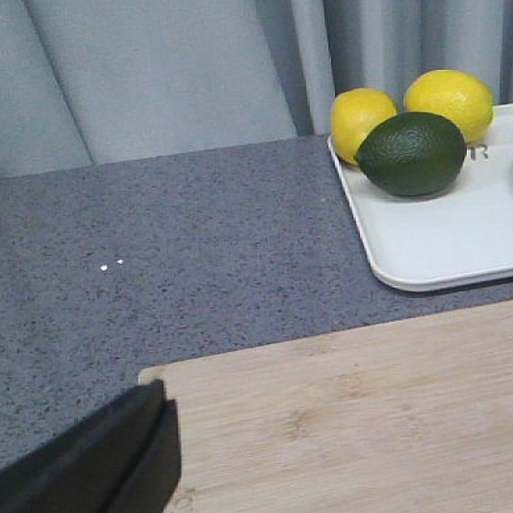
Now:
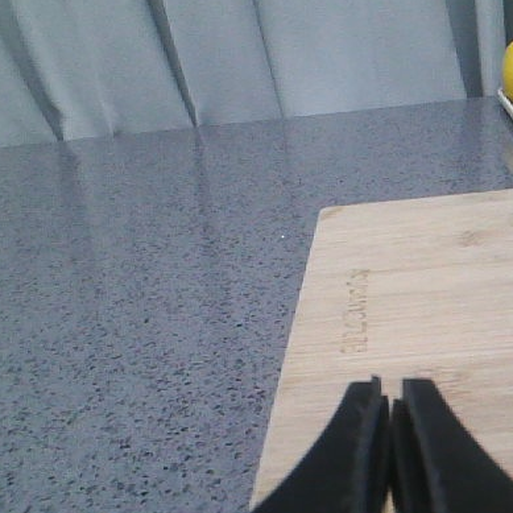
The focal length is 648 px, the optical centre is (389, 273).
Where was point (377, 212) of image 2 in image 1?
[203, 378]
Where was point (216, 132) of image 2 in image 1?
[13, 191]
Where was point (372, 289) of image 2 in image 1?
out of view
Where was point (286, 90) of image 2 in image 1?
[93, 135]
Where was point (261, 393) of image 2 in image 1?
out of view
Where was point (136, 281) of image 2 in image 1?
out of view
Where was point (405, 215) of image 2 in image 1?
[232, 382]
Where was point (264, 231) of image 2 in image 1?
[78, 387]
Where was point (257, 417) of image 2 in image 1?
out of view
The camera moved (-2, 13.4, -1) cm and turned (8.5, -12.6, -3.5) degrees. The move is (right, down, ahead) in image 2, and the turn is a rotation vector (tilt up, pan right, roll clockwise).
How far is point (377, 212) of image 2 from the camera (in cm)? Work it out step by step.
In image 1: (203, 378)
Lens distortion: small
Corrected for the turn = (203, 378) rotated by (-8.5, 12.6, 3.5) degrees = (338, 467)
Disparity in y = 467 − 212 = 255 px
Pixels from centre = 467 − 273 = 194 px
Depth = (focal length × move down − pixels from centre × move ahead) / disparity = (648 × 13.4 − 194 × (-1)) / 255 = (8683.2 − (-194)) / 255 = 8877.2 / 255 = 34.8 cm
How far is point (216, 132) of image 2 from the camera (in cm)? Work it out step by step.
In image 1: (13, 191)
Lens distortion: small
Corrected for the turn = (13, 191) rotated by (-8.5, 12.6, 3.5) degrees = (189, 275)
Disparity in y = 275 − 132 = 143 px
Pixels from centre = 275 − 273 = 2 px
Depth = (focal length × move down − pixels from centre × move ahead) / disparity = (648 × 13.4 − 2 × (-1)) / 143 = (8683.2 − (-2)) / 143 = 8685.2 / 143 = 60.7 cm
